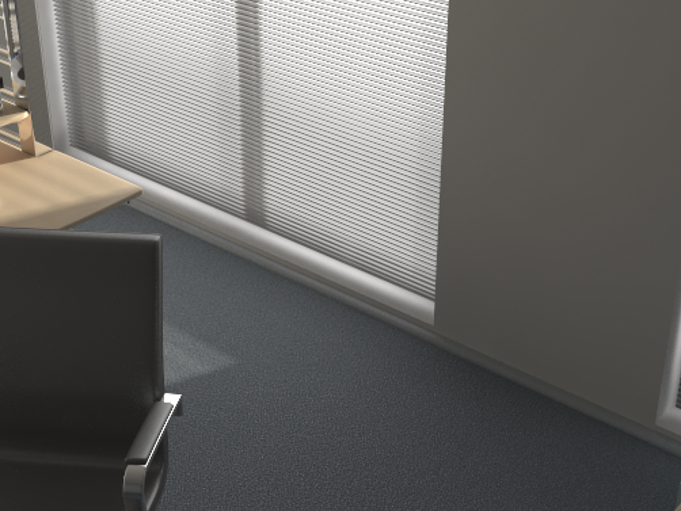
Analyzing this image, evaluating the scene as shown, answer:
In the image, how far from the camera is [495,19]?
3.43 m

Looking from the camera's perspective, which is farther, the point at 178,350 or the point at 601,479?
the point at 178,350

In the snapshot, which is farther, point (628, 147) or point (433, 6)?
point (433, 6)

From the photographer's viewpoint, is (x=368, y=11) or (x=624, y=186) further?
(x=368, y=11)

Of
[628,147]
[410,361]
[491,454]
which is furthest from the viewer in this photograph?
[410,361]

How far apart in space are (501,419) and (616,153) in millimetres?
922

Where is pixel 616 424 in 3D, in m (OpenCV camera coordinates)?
(0.83, 0.51, 3.73)

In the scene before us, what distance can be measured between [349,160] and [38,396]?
1.70m

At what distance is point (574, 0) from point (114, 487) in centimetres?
174

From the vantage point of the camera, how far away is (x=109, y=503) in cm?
269

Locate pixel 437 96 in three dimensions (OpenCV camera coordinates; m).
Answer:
(0.30, -0.50, 3.78)

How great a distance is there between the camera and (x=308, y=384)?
12.8 ft

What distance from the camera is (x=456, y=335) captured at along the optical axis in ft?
13.3

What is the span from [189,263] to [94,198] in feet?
3.65

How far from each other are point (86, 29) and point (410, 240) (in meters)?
1.67

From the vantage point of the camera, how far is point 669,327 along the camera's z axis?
3.49m

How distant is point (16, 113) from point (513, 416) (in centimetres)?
178

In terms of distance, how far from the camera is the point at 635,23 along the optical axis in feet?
10.4

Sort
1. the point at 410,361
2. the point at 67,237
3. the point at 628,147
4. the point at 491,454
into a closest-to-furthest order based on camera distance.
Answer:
the point at 67,237 → the point at 628,147 → the point at 491,454 → the point at 410,361

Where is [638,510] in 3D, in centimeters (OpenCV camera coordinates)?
(82, 70, 344)

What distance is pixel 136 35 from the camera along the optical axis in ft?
15.0

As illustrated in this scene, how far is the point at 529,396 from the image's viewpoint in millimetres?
3864

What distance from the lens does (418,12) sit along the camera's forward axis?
3.69 m
